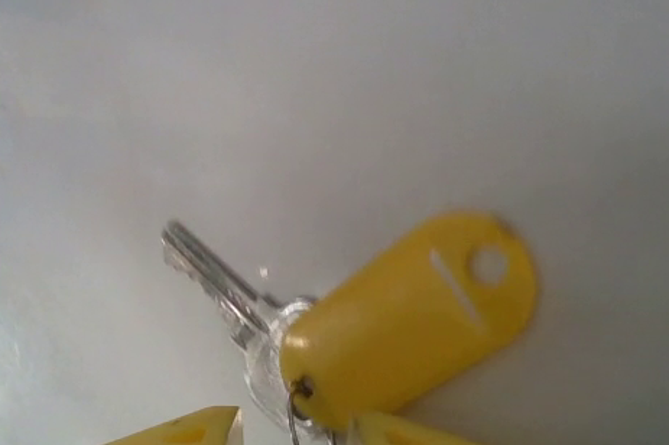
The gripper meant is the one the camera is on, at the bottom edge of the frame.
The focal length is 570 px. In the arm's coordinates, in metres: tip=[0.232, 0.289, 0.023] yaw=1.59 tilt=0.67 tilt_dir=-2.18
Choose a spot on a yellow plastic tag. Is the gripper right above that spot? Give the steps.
Yellow plastic tag: at (413, 315)
Where the gripper would land: (321, 416)
Offset right in the image ≈ 0.016 m
Offset up in the image ≈ 0.021 m
Image right, in the arm's axes = (cos(yaw), sin(yaw)) = (cos(1.59), sin(1.59)) = (-0.019, 1.000)
Image up, in the arm's axes = (-sin(yaw), cos(yaw)) = (-1.000, -0.019)
Move = offset right × image right + offset up × image up = 0.016 × (-0.019, 1.000) + 0.021 × (-1.000, -0.019) = (-0.021, 0.016) m
Target = tip + move = (0.232, 0.289) + (-0.021, 0.016) = (0.211, 0.305) m
Length of the move = √((-0.021)² + 0.016²) = 0.026 m
Lined up (within 0.02 m)? 0.026 ≥ 0.02, so no
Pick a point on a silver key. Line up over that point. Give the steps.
Silver key: at (216, 279)
Where the gripper would land: (321, 416)
Offset right in the image ≈ -0.027 m
Offset up in the image ≈ 0.022 m
Image right, in the arm's axes = (cos(yaw), sin(yaw)) = (cos(1.59), sin(1.59)) = (-0.019, 1.000)
Image up, in the arm's axes = (-sin(yaw), cos(yaw)) = (-1.000, -0.019)
Move = offset right × image right + offset up × image up = -0.027 × (-0.019, 1.000) + 0.022 × (-1.000, -0.019) = (-0.021, -0.027) m
Target = tip + move = (0.232, 0.289) + (-0.021, -0.027) = (0.211, 0.262) m
Length of the move = √((-0.021)² + (-0.027)²) = 0.034 m
Already lined up (within 0.02 m)? 0.034 ≥ 0.02, so no
